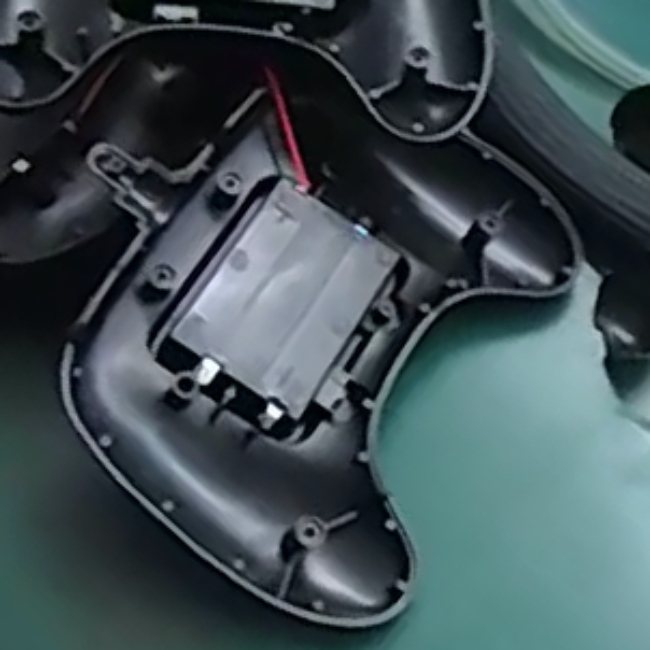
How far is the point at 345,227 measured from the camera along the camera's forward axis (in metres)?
0.298

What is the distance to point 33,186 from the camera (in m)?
0.302

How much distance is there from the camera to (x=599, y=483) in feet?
0.930

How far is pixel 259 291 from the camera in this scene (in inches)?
11.26

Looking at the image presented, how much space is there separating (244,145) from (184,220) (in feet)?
0.081

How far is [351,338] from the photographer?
291mm

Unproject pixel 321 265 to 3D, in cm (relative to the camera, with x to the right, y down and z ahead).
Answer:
(-0.1, -1.4, 29.3)

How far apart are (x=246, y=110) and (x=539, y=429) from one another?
0.102 meters

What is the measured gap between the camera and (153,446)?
27.2 cm

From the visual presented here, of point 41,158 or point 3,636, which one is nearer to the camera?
point 3,636

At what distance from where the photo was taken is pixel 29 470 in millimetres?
291

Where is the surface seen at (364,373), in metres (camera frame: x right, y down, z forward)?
(0.009, 0.011, 0.289)

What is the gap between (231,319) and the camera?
0.281m

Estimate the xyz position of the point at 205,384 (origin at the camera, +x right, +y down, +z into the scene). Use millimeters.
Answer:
(-26, 13, 276)

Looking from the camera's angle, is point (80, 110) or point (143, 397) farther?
point (80, 110)

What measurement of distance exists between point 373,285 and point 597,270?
0.188 feet

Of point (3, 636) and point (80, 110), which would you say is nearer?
point (3, 636)

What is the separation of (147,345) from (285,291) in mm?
34

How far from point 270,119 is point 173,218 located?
0.036 metres

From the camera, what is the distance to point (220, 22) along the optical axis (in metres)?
0.299

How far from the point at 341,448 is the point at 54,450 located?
0.066 metres
